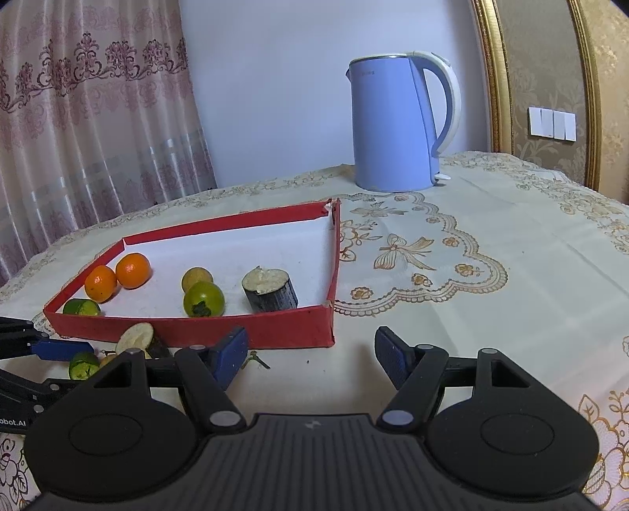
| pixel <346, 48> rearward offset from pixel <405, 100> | 47 centimetres |
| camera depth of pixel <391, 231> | 32 centimetres |
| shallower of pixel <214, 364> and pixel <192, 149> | pixel <214, 364> |
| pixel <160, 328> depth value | 19 centimetres |
